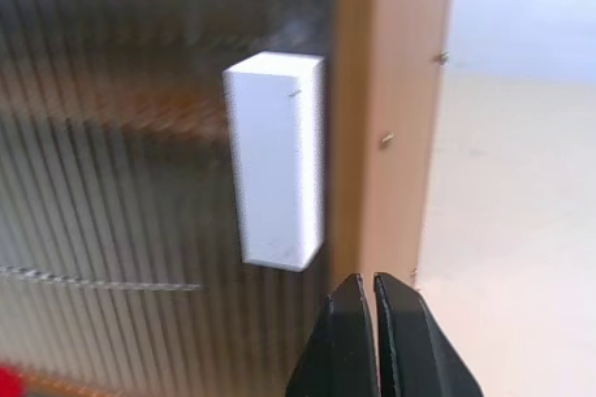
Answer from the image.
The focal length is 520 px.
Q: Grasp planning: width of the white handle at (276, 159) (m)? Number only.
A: 0.025
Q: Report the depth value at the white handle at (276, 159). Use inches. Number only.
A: 5.4
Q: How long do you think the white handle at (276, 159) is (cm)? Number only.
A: 6.0
